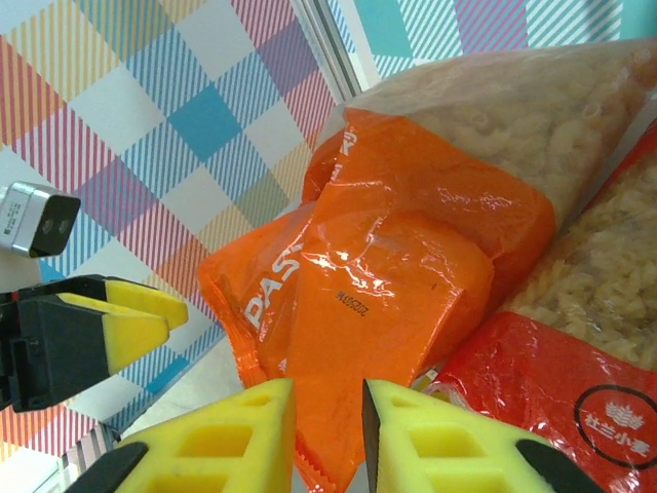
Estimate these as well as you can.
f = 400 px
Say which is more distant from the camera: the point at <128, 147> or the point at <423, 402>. point at <128, 147>
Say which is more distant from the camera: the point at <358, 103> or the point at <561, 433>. point at <358, 103>
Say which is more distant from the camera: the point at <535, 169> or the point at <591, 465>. point at <535, 169>
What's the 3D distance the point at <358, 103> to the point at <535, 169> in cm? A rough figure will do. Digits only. 9
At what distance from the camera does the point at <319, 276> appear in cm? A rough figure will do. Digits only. 18
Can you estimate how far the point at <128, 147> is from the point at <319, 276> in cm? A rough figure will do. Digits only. 50
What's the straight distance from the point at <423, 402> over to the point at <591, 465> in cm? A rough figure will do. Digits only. 8
